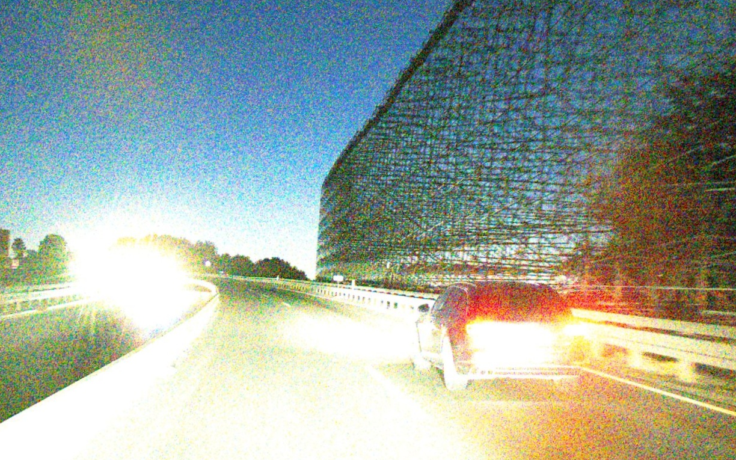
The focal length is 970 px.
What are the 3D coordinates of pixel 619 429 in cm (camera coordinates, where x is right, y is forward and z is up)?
(254, 994, -193)

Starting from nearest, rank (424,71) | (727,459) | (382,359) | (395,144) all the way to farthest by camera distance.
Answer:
(727,459), (382,359), (424,71), (395,144)

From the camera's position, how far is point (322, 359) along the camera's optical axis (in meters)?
17.6

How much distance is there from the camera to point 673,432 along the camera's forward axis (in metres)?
9.92

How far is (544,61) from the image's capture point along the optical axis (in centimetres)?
3609

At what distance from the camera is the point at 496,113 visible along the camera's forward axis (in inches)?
1934

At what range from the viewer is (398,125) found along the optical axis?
245 feet

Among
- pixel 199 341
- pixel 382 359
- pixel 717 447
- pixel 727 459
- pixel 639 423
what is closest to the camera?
pixel 727 459

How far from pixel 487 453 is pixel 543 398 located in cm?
401

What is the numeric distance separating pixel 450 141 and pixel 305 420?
164ft

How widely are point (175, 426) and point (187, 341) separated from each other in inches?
407

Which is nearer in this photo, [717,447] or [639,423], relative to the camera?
[717,447]

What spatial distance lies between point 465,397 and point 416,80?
2547 inches

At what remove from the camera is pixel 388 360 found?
17.5 metres

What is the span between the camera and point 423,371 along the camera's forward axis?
15.6m

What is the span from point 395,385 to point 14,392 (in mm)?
5123

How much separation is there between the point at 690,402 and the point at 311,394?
15.5 feet

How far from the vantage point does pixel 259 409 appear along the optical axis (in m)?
10.8

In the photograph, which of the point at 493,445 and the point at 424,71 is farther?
the point at 424,71

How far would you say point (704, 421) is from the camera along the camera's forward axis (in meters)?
10.7

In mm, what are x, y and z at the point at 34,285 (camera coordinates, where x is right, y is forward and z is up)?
(-13183, 37758, -2084)

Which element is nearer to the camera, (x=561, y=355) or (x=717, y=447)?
(x=717, y=447)

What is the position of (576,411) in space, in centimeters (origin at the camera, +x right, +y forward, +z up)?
(241, 1131, -201)
